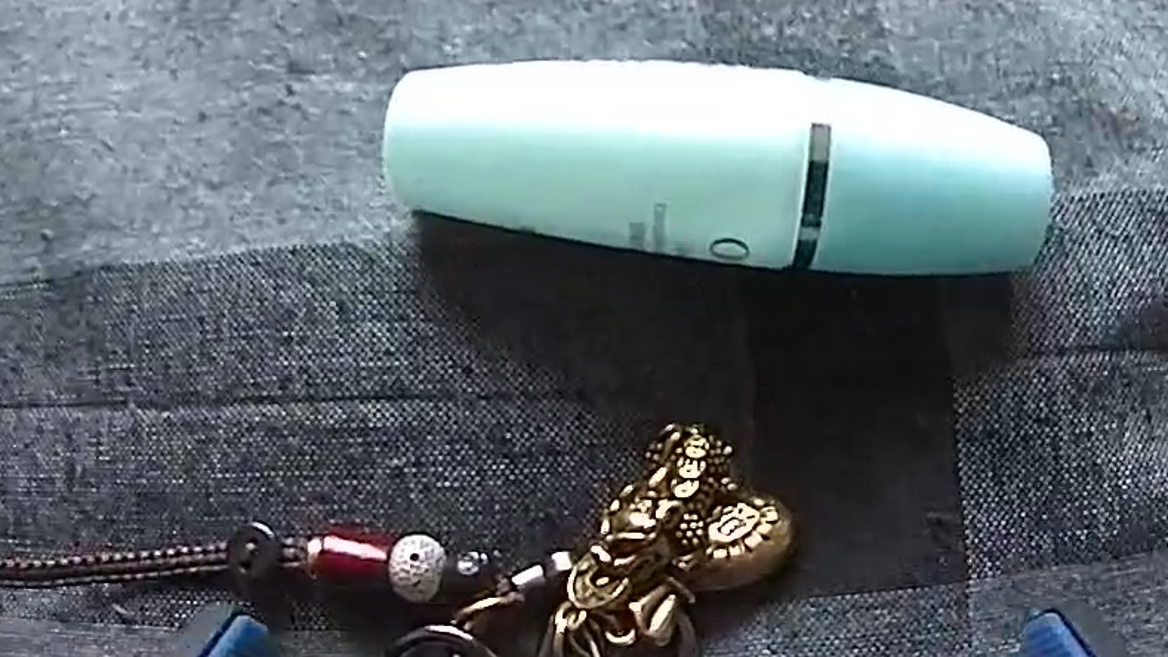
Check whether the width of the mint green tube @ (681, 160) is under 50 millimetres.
yes
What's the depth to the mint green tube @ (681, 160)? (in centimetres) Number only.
10.9
